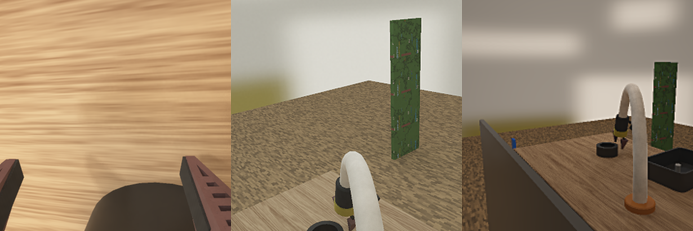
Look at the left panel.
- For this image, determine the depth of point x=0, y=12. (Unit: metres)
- 0.106 m.
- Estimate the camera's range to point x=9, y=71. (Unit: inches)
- 4.8 in.
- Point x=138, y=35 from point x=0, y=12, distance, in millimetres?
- 62 mm.
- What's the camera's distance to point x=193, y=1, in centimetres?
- 8.3 cm.
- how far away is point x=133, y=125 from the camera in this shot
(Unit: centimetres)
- 11.7 cm.
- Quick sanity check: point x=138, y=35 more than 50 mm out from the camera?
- Yes.
